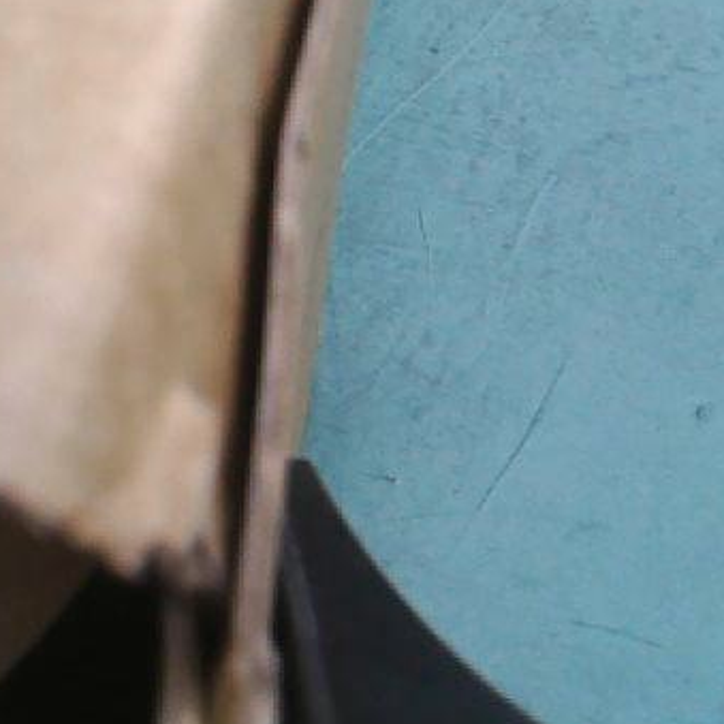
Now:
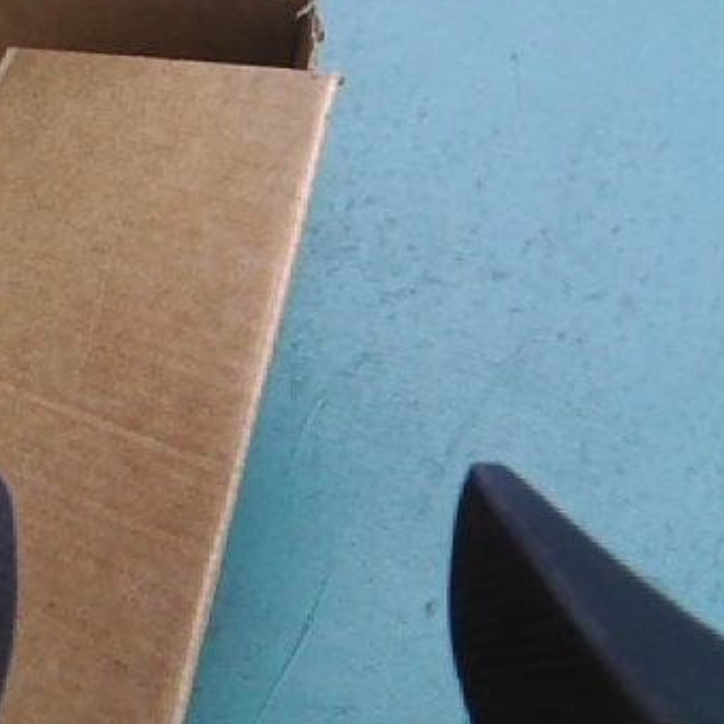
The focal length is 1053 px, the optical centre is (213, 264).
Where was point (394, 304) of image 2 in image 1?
[641, 88]
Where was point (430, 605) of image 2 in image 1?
[701, 410]
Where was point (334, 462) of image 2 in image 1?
[571, 240]
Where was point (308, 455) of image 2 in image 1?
[539, 231]
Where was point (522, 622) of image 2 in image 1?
on the gripper
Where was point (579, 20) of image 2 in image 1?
out of view
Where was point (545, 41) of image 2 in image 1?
out of view
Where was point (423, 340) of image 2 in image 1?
[678, 126]
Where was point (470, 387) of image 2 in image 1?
out of view
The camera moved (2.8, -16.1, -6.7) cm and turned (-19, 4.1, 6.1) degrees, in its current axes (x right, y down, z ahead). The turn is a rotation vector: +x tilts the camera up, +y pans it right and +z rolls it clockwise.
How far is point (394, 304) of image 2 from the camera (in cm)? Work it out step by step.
Same point in image 1: (641, 88)
Lens distortion: small
Corrected for the turn = (641, 88) rotated by (19, -4.1, -6.1) degrees = (561, -344)
Shift in y = -344 - 304 = -648 px
Pixels from centre = -344 - 264 = -608 px
Depth = (focal length × move down - pixels from centre × move ahead) / shift = (1053 × (-16.1) - (-608) × (-6.7)) / (-648) = (-16953.3 - 4073.6) / (-648) = -21026.9 / (-648) = 32.4 cm
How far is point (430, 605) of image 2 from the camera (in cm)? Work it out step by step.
Same point in image 1: (701, 410)
Lens distortion: small
Corrected for the turn = (701, 410) rotated by (19, -4.1, -6.1) degrees = (613, 10)
Shift in y = 10 - 605 = -595 px
Pixels from centre = 10 - 264 = -254 px
Depth = (focal length × move down - pixels from centre × move ahead) / shift = (1053 × (-16.1) - (-254) × (-6.7)) / (-595) = (-16953.3 - 1701.8) / (-595) = -18655.1 / (-595) = 31.4 cm
